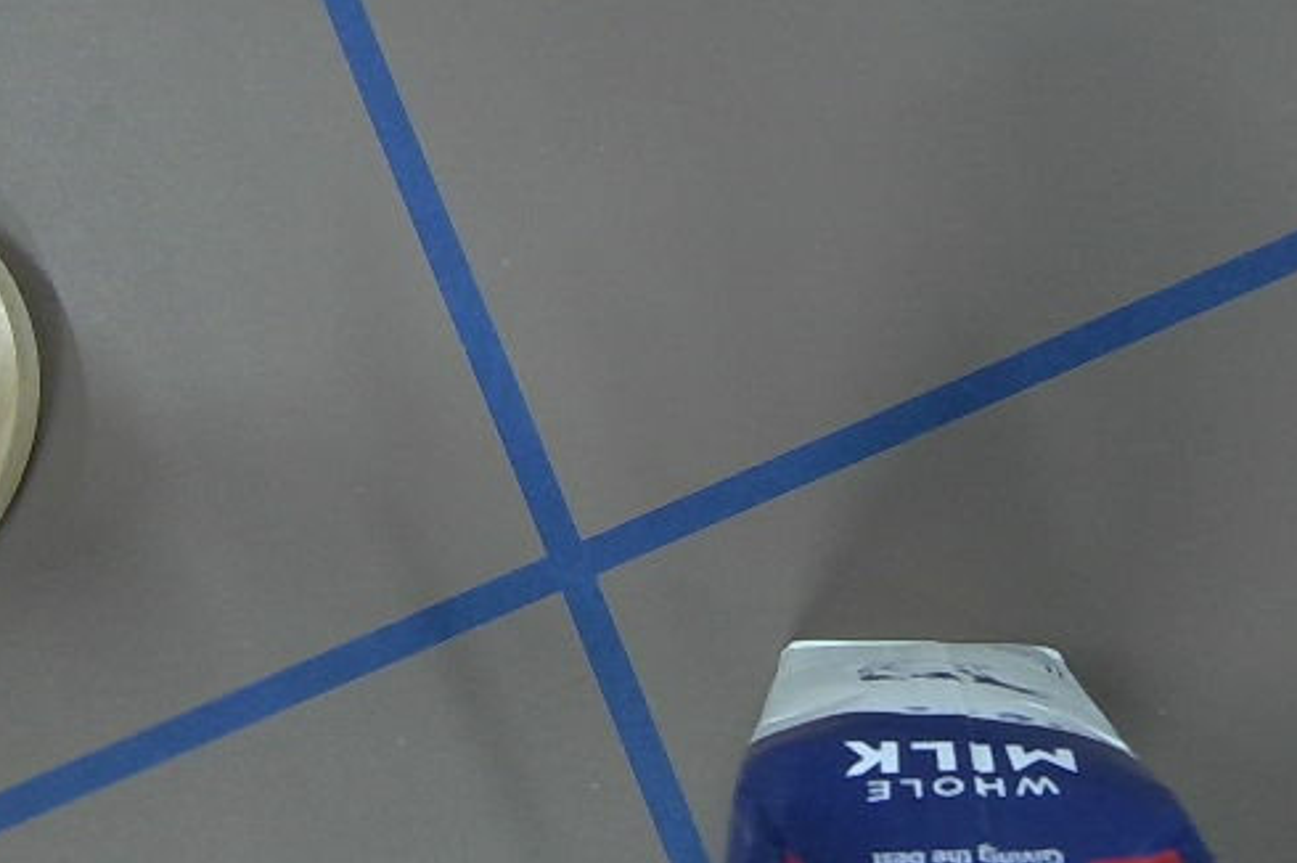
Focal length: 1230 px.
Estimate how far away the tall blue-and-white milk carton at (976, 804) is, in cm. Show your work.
Actual size ≈ 7.1 cm
Edge pixels: (734, 804), (1179, 804)
Size in the image = 1179 - 734 = 445 px
Distance from the camera = focal length * actual size / size in the image = 1230 * 7.1 / 445 = 19.6 cm
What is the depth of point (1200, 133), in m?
0.336
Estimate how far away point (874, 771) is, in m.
0.199
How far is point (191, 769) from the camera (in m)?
0.332
